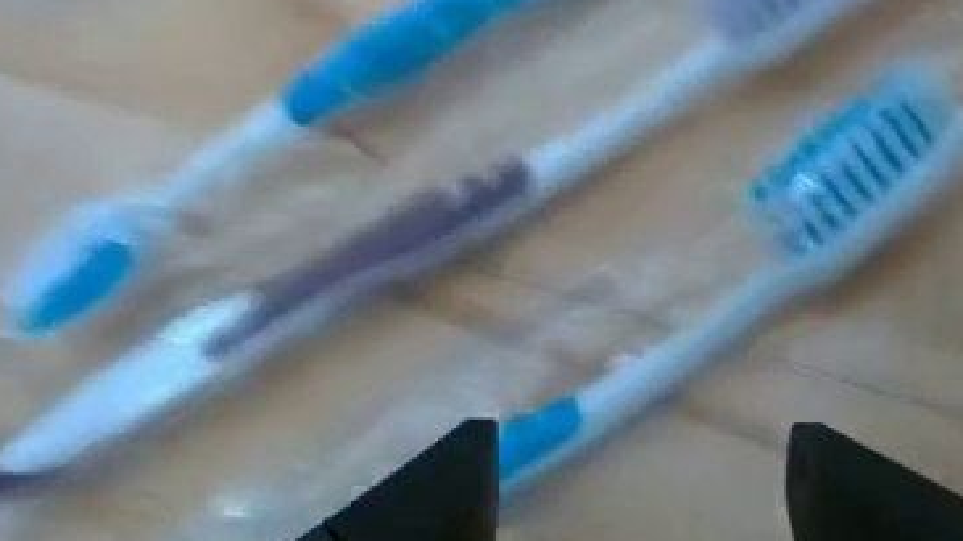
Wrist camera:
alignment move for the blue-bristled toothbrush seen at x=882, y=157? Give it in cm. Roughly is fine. right 3, up 3
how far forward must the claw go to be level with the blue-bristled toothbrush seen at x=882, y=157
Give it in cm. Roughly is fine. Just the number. 2
